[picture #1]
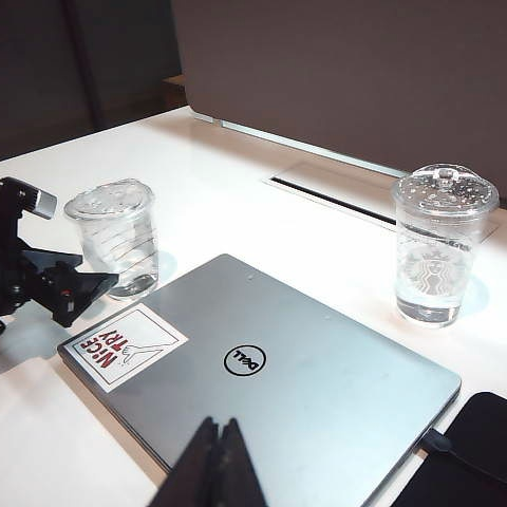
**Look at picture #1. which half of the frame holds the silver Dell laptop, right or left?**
right

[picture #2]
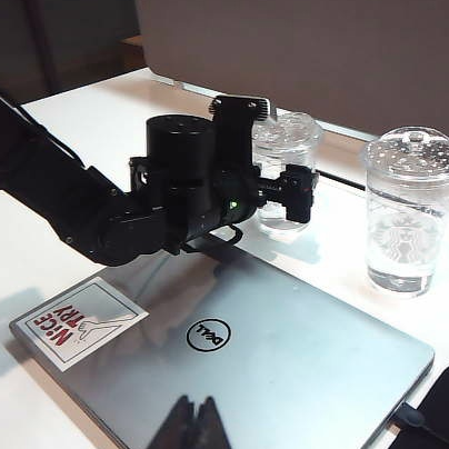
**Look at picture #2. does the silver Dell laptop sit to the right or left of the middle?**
right

